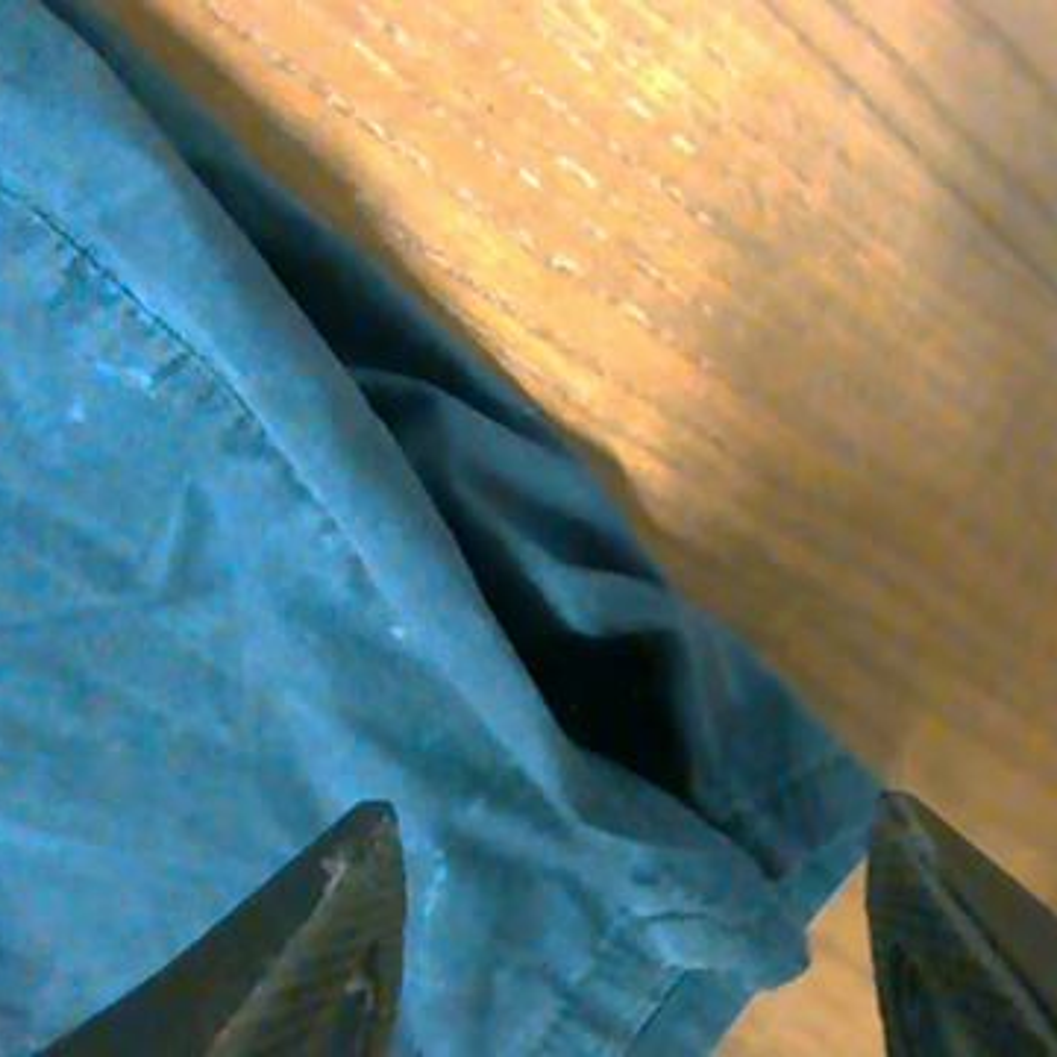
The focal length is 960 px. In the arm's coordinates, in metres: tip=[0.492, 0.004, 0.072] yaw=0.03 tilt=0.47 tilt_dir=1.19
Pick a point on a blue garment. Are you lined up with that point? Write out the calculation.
Blue garment: at (177, 576)
Spot straight below the gripper: (559, 748)
Offset right in the image ~ -0.061 m
Offset up in the image ~ 0.026 m
Image right, in the arm's axes = (cos(yaw), sin(yaw)) = (cos(0.03), sin(0.03)) = (1.000, 0.030)
Image up, in the arm's axes = (-sin(yaw), cos(yaw)) = (-0.030, 1.000)
Move = offset right * image right + offset up * image up = -0.061 * (1.000, 0.030) + 0.026 * (-0.030, 1.000) = (-0.062, 0.024) m
Goal = tip + move = (0.492, 0.004) + (-0.062, 0.024) = (0.430, 0.028) m
Length of the move = sqrt((-0.062)**2 + 0.024**2) = 0.066 m
Lined up (within 0.02 m)? 0.066 >= 0.02, so no
